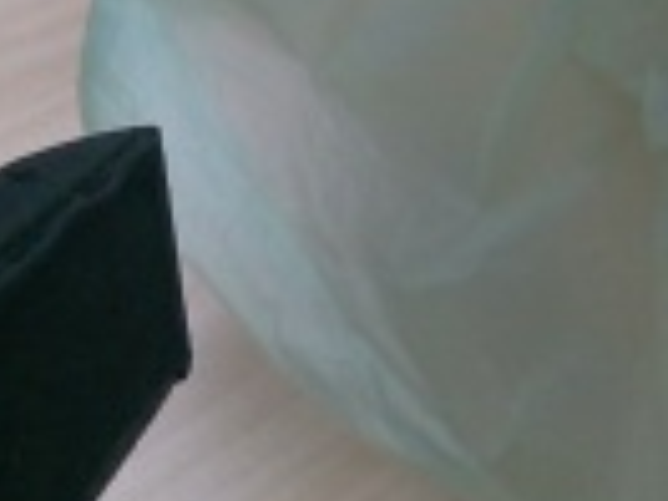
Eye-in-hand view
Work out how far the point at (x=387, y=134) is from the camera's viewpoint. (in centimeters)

17.8 cm

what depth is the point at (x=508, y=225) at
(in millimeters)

163 mm

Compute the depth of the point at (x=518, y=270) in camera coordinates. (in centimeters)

16.4 cm

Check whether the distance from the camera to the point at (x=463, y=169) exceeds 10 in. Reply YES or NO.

NO

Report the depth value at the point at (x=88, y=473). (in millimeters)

84 mm

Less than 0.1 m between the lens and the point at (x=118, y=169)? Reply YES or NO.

YES

